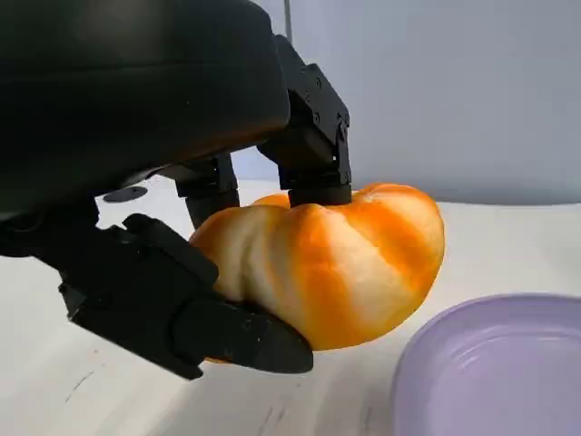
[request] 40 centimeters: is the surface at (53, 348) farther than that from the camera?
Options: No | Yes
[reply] No
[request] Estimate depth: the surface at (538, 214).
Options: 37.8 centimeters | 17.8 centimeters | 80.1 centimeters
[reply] 37.8 centimeters
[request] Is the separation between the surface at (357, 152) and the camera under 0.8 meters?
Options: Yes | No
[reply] Yes
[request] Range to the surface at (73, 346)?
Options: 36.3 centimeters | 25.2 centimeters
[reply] 25.2 centimeters
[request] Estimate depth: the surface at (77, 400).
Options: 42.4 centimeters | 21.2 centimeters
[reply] 21.2 centimeters
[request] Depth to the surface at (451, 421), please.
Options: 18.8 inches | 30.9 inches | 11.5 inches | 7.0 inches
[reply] 7.0 inches
